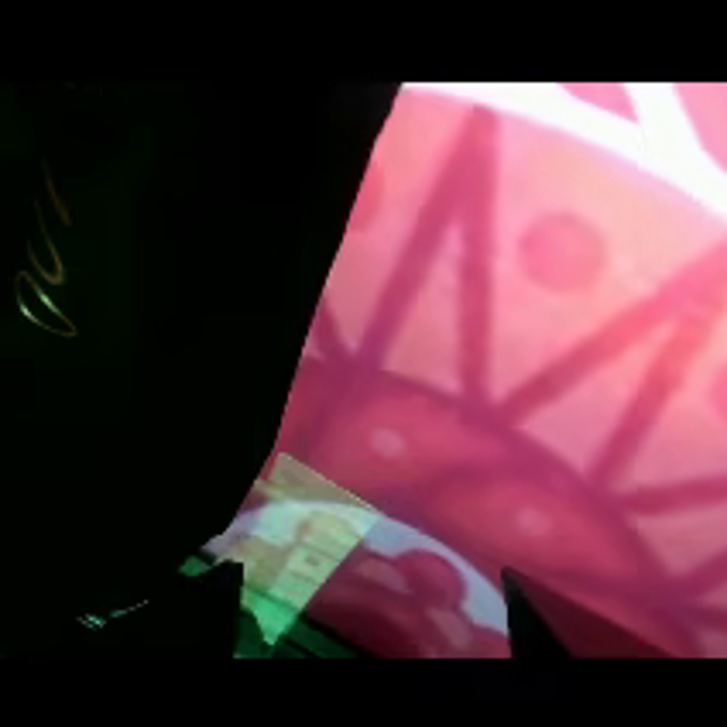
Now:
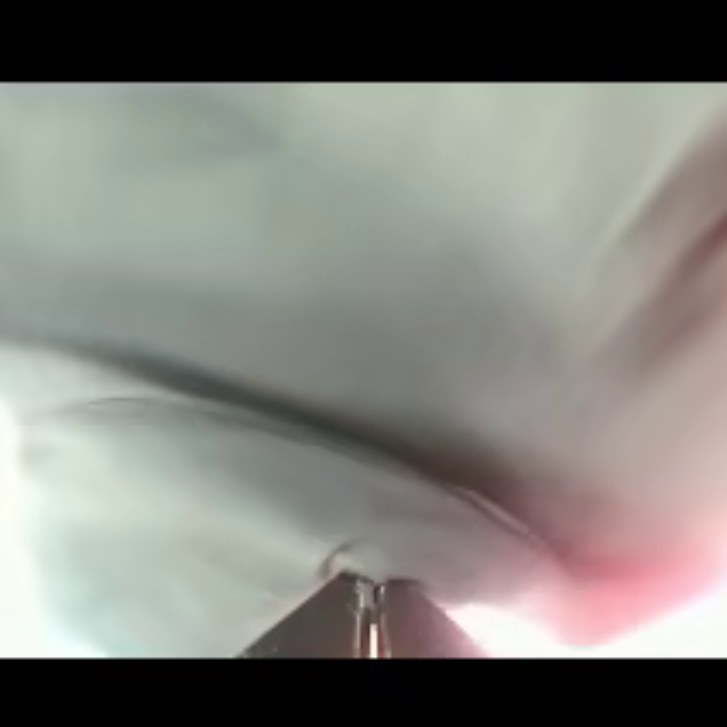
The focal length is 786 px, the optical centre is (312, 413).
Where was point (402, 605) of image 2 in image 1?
on the gripper
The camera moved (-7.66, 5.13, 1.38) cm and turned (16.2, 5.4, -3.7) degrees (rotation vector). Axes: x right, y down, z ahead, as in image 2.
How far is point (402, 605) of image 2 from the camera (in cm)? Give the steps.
In image 1: it moves with the camera, so can't triangulate
Depth by eye ≈ 13.8 cm
